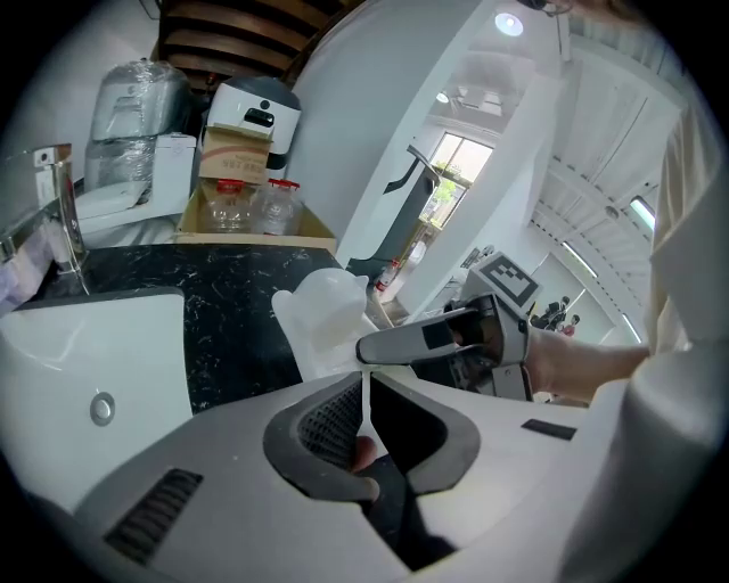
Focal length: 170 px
The spot at <432, 255> sits 51.4 in from the camera.
Measured from the camera, the spot at <451, 197> is 218.0 in away.
Out of the spot at <353, 194> and the spot at <451, 142>, closest to the camera is the spot at <353, 194>.
The z-distance from the camera to the shallow cardboard box at pixel <256, 227> is 28.4 in.
Of the spot at <232, 247> and the spot at <341, 240>, the one sitting further away is the spot at <341, 240>.
Measured point to point, the spot at <432, 255> and the shallow cardboard box at pixel <256, 227> are 47.4 in apart.
The spot at <399, 130> appears at a camera distance of 18.6 in.
